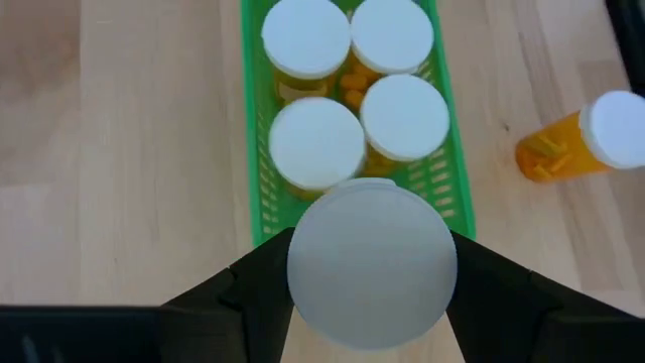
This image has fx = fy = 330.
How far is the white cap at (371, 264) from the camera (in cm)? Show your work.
Physical size ~ 4.4 cm
Opposite edges: (287, 264), (457, 264)
Size in the image = 457 - 287 = 170 px
Distance from the camera = focal length * physical size / size in the image = 330 * 4.4 / 170 = 8.5 cm
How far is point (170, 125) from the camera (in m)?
0.216
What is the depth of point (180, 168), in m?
0.212
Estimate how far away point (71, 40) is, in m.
0.218
